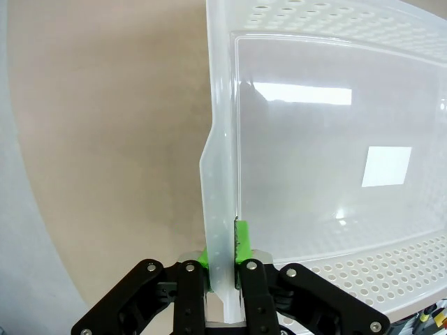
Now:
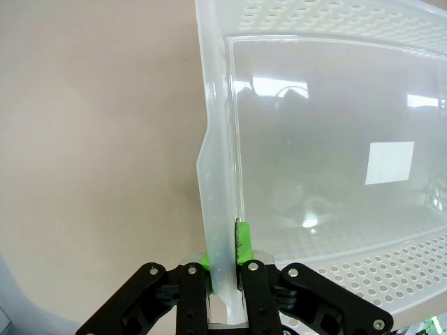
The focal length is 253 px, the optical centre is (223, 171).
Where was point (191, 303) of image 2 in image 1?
on the gripper
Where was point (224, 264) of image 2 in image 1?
moved
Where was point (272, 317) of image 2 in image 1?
on the gripper
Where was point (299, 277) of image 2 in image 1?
on the gripper
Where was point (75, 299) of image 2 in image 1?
out of view
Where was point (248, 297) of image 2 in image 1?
on the gripper
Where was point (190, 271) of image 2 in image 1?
on the gripper
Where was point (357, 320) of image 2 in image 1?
on the gripper
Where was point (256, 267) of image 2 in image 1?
on the gripper
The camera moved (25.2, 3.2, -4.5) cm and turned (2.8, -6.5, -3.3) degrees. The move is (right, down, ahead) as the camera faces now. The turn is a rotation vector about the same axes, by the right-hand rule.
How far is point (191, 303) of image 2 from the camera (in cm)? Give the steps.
In image 1: it moves with the camera, so can't triangulate
Depth by eye ~ 8.4 cm
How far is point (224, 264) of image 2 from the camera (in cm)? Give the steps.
In image 1: it moved, so can't triangulate
Depth by eye ~ 11.3 cm
